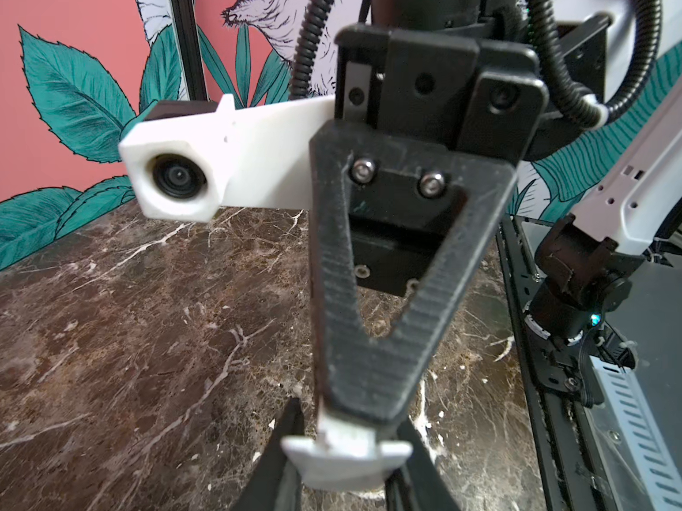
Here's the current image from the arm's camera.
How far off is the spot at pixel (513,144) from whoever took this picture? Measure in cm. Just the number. 8.9
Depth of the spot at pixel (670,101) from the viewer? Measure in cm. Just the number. 25.8
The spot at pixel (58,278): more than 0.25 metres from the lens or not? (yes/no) yes
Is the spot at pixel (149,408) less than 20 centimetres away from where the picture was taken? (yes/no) no
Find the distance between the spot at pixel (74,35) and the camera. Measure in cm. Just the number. 47.3
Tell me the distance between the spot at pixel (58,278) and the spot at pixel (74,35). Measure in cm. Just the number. 37.3
